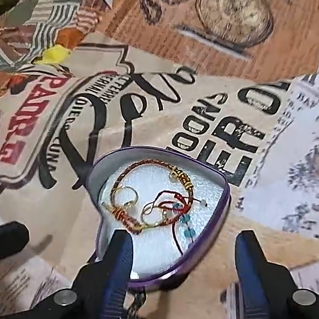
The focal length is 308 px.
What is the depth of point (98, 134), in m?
0.264
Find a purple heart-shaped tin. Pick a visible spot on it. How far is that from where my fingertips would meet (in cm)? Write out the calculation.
Where the fingertips would meet: pixel (182, 249), depth: about 12.9 cm
Purple heart-shaped tin: pixel (219, 206), depth: about 20.0 cm
Ahead = object depth - fingertip depth = 20.0 - 12.9 = 7.1 cm
Right of the fingertips: about 2.5 cm
Down from the fingertips: about -0.9 cm
Distance = sqrt(ahead^2 + right^2 + down^2) = sqrt(7.1^2 + 2.5^2 + (-0.9)^2) = 7.6 cm
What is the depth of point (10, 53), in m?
0.761
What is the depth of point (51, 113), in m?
0.276
